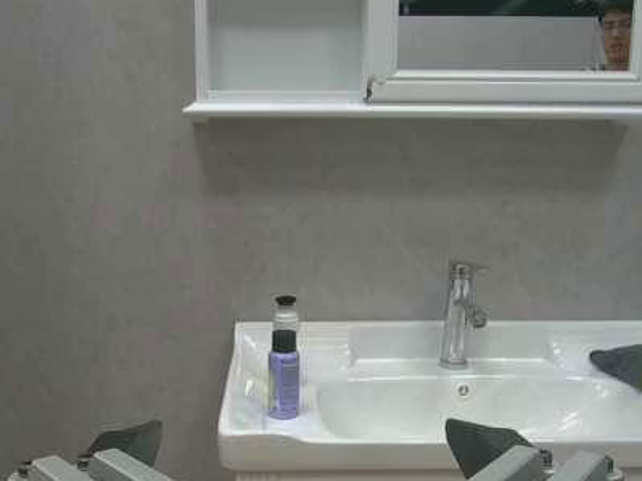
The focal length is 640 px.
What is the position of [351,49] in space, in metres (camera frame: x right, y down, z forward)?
(0.052, -0.336, 1.148)

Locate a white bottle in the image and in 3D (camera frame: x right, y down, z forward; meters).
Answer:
[287, 314], at (-0.054, 0.118, 0.993)

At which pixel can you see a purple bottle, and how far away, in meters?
(283, 375), 0.862 meters

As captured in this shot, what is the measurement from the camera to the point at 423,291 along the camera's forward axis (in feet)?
3.96

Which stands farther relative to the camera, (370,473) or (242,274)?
(242,274)

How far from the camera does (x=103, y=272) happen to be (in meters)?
1.15

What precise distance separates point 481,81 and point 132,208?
2.098 feet

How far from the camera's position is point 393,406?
1.07m

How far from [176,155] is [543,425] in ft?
2.59

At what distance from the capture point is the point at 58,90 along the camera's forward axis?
111.6 centimetres

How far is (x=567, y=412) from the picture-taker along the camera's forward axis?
1.06m

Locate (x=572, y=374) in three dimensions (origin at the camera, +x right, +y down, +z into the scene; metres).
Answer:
(0.444, 0.239, 1.139)

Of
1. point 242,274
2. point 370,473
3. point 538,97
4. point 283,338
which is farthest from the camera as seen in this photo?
point 242,274

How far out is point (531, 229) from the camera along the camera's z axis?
1213mm

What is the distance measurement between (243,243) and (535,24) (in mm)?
618

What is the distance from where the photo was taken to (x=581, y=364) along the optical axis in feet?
3.82

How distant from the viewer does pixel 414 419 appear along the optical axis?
107.9cm

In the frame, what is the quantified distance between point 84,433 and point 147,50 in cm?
72.8
